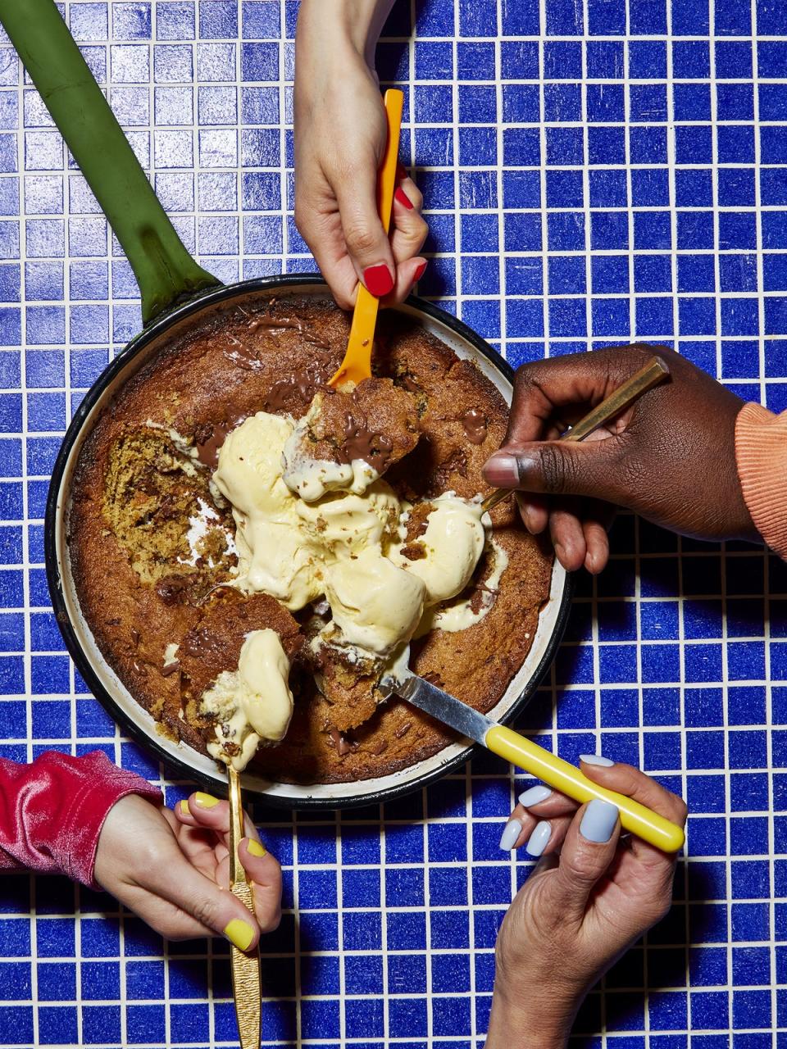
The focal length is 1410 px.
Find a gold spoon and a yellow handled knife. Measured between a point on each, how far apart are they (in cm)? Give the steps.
Gold spoon: at (602, 413), depth: about 66.8 cm
Yellow handled knife: at (533, 760), depth: about 67.9 cm
Offset in the image plane: about 16.9 cm
Depth offset = 67.9 - 66.8 = 1.1 cm
Total distance = sqrt(offset in the image plane^2 + depth offset^2) = sqrt(16.9^2 + 1.1^2) = 16.9 cm
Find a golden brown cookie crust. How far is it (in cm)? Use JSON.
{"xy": [186, 592], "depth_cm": 71.5}
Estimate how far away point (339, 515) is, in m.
0.670
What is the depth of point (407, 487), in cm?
72.1
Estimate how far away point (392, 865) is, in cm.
76.9
